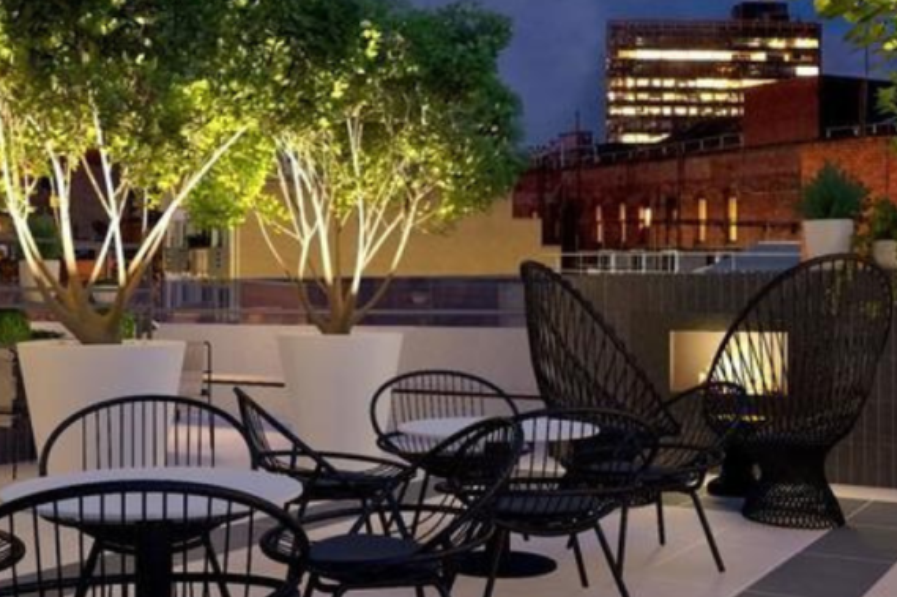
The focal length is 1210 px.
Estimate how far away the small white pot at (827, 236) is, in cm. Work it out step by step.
Endpoints: (800, 239), (854, 239)
Real span ≈ 36.1 cm
Span in pixels = 854 - 800 = 54 px
Distance = focal length * real span / span in pixels = 1210 * 36.1 / 54 = 808.9 cm
